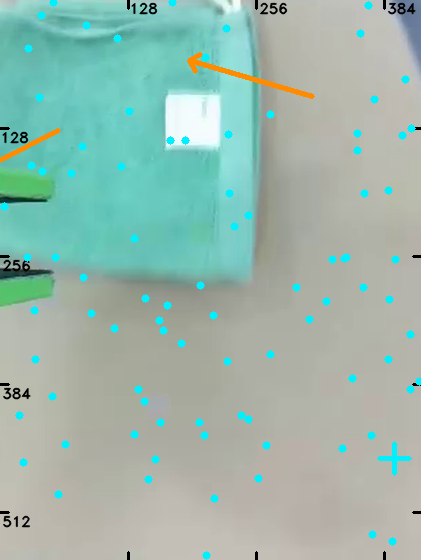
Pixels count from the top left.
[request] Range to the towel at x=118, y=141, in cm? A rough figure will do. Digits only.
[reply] 29
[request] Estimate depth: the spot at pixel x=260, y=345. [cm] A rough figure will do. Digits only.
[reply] 29
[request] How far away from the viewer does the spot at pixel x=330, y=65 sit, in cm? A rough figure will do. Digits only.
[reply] 29
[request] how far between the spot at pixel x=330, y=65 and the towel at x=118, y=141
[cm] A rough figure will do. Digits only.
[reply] 14
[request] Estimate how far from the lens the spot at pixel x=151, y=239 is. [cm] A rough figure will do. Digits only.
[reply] 29
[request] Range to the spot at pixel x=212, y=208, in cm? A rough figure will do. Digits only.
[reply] 28
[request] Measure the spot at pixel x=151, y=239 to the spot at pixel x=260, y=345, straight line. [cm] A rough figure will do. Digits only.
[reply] 9
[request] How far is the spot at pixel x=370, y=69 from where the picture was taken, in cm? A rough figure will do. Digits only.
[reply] 28
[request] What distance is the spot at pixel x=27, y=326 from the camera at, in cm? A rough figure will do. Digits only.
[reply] 30
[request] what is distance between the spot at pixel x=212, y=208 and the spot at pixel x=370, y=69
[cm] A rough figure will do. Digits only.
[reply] 14
